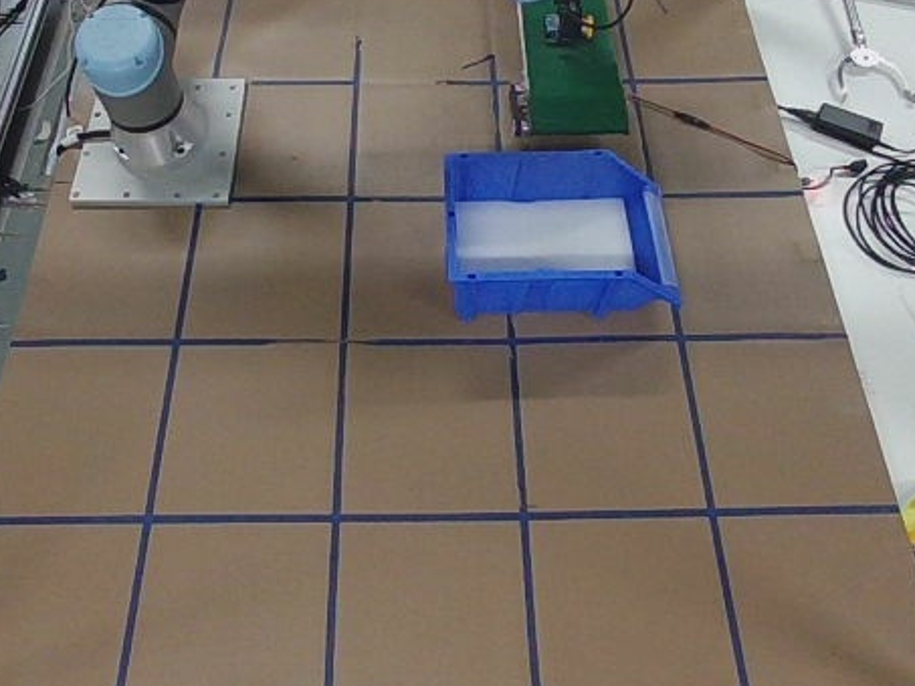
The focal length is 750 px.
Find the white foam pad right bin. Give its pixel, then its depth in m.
(493, 235), 1.114 m
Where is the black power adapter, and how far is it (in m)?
(839, 120), 1.327 m
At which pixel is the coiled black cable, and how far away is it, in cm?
(871, 208), 124.5 cm
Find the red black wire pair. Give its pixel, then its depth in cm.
(695, 124), 124.5 cm
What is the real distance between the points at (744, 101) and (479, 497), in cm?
79.9
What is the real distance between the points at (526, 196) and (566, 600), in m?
0.550
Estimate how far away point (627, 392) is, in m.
1.024
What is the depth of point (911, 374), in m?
1.109
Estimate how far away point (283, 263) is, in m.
1.127
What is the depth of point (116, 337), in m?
1.066
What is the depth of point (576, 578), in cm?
90.9
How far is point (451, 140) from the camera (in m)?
1.238
